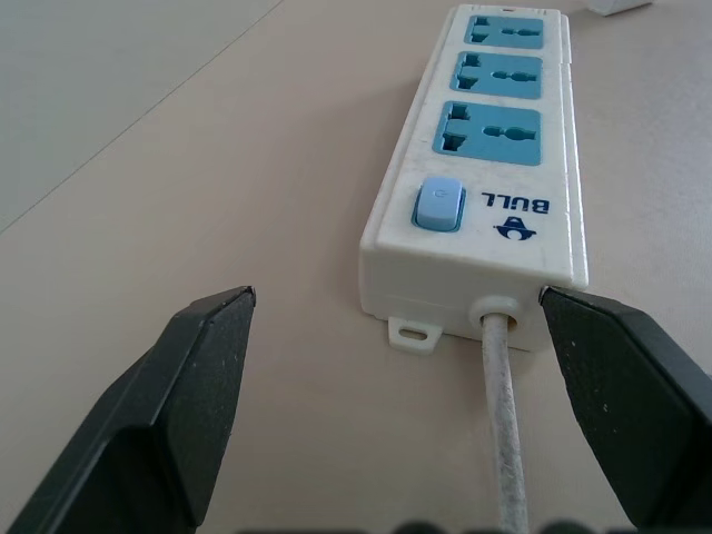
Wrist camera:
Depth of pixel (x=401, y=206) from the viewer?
Roughly 123 mm from the viewpoint.
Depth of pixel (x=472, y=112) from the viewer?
Roughly 151 mm from the viewpoint.
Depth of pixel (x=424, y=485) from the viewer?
Roughly 109 mm from the viewpoint.
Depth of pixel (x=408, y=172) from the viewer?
Roughly 132 mm from the viewpoint.
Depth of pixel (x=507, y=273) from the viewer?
Roughly 108 mm from the viewpoint.
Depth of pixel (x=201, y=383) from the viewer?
Roughly 70 mm from the viewpoint.
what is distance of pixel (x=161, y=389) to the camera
About 61 mm from the camera.
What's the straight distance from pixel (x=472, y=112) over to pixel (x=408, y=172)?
Estimated: 39 mm.
